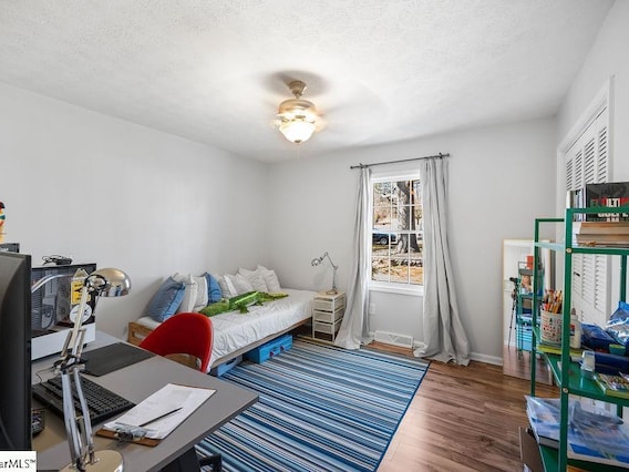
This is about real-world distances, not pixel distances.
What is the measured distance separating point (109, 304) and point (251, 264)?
1.94 meters

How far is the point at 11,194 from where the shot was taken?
241 centimetres

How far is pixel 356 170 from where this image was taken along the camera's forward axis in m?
3.96

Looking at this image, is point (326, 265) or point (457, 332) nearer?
point (457, 332)

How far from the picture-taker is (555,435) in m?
1.19

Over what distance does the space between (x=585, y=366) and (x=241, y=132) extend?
3.42 m

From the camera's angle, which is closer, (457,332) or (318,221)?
(457,332)

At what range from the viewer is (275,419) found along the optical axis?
2250 mm

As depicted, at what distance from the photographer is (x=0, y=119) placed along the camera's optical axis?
7.74 ft

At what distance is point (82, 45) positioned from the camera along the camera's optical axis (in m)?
1.88

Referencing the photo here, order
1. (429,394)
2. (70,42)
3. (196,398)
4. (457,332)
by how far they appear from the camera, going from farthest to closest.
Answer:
(457,332) → (429,394) → (70,42) → (196,398)

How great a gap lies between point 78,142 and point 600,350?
3940mm

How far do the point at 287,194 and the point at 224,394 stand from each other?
3.71m

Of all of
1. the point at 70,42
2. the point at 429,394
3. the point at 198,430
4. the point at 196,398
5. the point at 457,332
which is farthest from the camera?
the point at 457,332

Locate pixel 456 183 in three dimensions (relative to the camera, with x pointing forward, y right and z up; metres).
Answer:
(3.27, 1.65, 0.61)

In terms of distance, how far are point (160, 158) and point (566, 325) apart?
3755 millimetres

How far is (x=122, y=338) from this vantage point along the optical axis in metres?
3.09

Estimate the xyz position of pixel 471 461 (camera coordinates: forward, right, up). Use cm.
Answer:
(178, 99, -141)

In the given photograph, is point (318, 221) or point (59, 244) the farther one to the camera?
point (318, 221)

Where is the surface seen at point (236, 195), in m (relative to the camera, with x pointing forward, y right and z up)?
(4.30, -1.13, 0.59)

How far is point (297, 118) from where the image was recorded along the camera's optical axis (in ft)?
7.80

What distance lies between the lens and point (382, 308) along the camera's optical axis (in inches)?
150

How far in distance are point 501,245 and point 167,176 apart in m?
3.82
